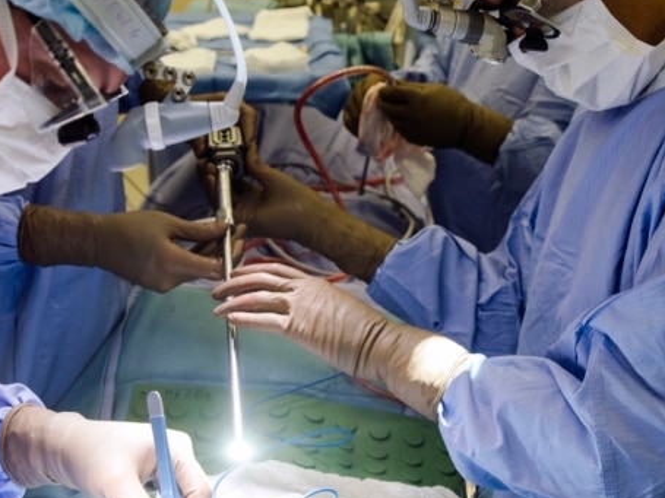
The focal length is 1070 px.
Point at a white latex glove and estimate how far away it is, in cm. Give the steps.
Location: (344, 333)
Edge pixels: (227, 279), (449, 381)
Apparent size = sqrt((449 - 227)^2 + (381 - 279)^2) = 244 px
True size ≈ 21.1 cm
Distance from the camera = focal length * true size / apparent size = 1070 * 21.1 / 244 = 92.5 cm
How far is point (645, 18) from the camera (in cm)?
80.9
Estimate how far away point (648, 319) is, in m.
0.714
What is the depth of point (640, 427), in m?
0.714
